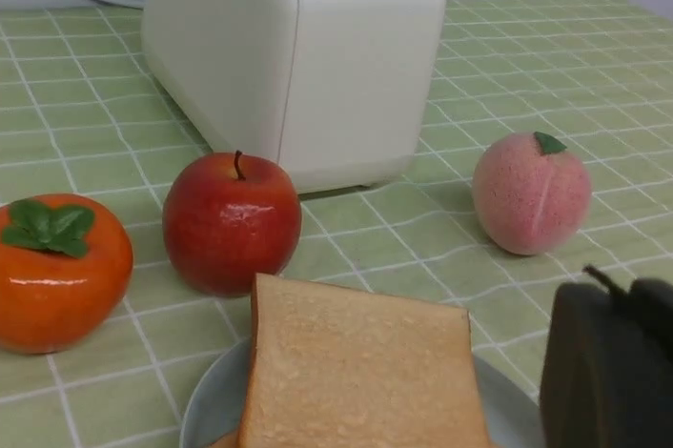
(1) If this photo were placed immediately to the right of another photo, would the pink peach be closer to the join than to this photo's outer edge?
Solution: no
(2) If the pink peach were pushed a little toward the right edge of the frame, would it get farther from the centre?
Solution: yes
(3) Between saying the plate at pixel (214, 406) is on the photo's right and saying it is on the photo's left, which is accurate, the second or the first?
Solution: the second
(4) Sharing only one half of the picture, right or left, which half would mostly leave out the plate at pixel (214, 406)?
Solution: right
